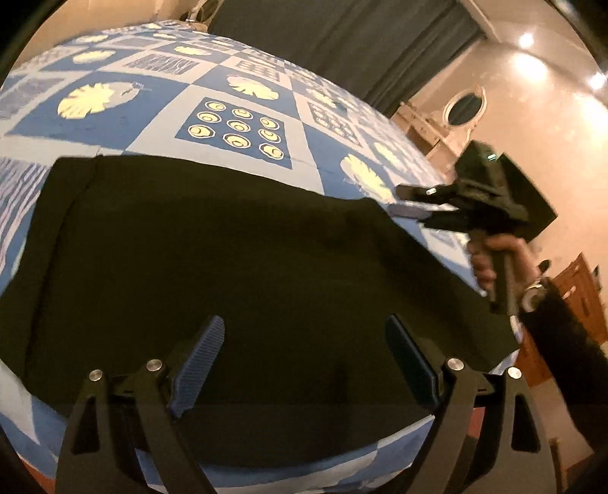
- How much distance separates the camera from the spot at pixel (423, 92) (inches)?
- 94 inches
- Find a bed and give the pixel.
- (213, 95)
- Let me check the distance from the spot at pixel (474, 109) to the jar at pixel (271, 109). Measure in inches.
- There isn't a jar in this view.
